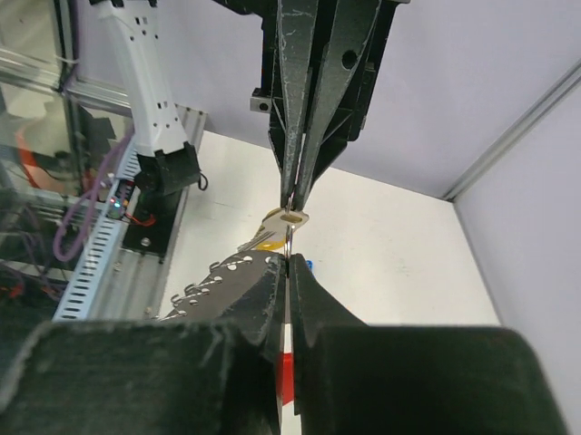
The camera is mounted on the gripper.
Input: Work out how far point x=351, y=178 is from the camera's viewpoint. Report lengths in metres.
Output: That's 0.893 m.
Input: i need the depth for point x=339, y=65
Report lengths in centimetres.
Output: The depth is 17.9 cm.
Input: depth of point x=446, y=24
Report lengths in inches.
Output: Roughly 26.9 in from the viewpoint.
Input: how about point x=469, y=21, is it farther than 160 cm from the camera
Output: No.
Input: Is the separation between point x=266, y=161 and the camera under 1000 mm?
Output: Yes.
